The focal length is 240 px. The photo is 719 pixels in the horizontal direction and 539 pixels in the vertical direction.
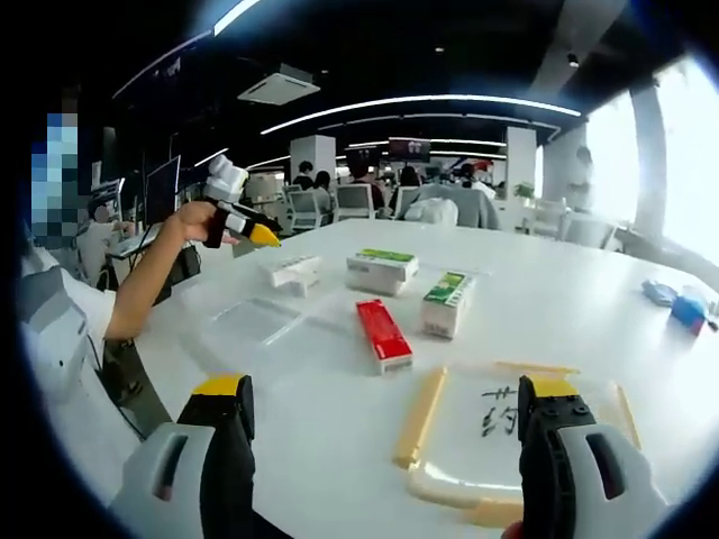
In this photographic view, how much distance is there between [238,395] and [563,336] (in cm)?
41.2

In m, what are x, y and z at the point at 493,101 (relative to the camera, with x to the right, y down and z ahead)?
(2.242, -3.495, 3.519)

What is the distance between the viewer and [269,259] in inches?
25.57

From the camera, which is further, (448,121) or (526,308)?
(448,121)

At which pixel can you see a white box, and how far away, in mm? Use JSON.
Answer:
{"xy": [296, 270], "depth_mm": 436}

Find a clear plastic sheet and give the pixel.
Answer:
[253, 320]

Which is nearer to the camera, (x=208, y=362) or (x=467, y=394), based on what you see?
(x=467, y=394)

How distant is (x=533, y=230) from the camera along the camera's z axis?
2.590m

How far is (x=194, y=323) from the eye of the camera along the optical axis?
12.86 inches

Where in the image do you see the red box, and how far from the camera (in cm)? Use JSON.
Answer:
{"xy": [383, 335], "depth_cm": 29.2}

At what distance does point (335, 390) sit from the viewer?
0.233 meters

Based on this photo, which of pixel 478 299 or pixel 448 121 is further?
pixel 448 121

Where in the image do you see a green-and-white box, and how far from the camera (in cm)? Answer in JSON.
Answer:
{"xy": [447, 304], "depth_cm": 30.1}

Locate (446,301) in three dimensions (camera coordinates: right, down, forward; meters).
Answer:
(0.084, 0.037, 0.307)

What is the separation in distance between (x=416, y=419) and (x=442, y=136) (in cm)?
648.7

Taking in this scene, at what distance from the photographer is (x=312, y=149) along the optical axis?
4638 millimetres

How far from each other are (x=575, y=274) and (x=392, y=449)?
677 mm

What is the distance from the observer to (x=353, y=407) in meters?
0.213

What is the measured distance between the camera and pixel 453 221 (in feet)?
4.191

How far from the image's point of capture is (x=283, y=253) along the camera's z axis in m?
0.711

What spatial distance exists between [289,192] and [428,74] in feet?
9.248
